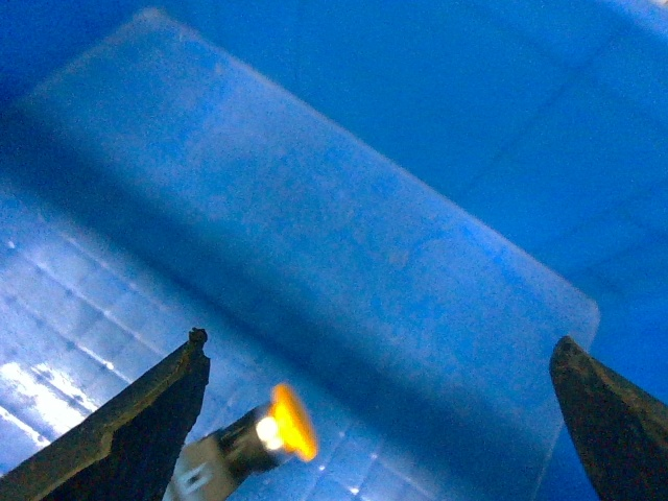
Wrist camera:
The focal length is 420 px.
| Euclidean distance the surface at (211, 117) to the surface at (373, 190) | 11.8cm |
| camera-to-surface at (211, 117) distance | 28.0cm |
| distance from camera to the surface at (561, 117) | 19.7cm |
| the surface at (292, 338) depth estimate | 24.8cm |
| the surface at (502, 174) z distance from camera | 25.1cm |
| the surface at (246, 122) depth estimate | 28.2cm |
| measured distance the surface at (502, 174) to the surface at (561, 117) | 5.6cm |
| lens-to-surface at (373, 190) distance | 28.3cm |
